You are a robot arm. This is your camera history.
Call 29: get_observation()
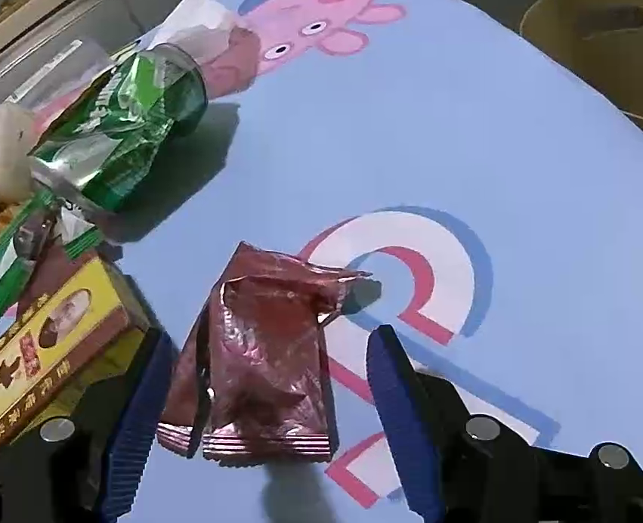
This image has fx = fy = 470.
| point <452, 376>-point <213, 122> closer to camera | point <452, 376> |
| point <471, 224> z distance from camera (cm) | 15.9 |
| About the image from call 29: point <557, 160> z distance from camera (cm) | 15.6 |
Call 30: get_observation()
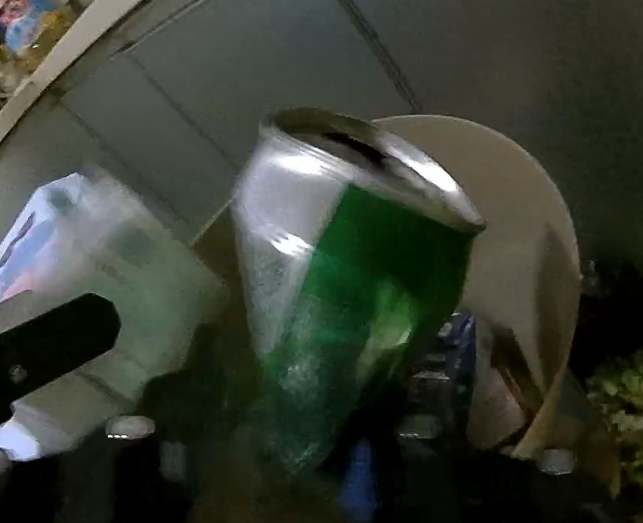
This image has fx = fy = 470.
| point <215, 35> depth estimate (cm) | 45.6 |
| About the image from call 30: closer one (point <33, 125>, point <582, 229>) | point <582, 229> |
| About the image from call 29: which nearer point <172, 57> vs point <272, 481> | point <272, 481> |
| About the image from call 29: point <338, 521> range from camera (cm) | 11.7 |
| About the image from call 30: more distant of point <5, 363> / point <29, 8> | point <29, 8> |
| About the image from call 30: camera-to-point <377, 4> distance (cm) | 33.2 |
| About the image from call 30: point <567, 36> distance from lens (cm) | 27.1 |
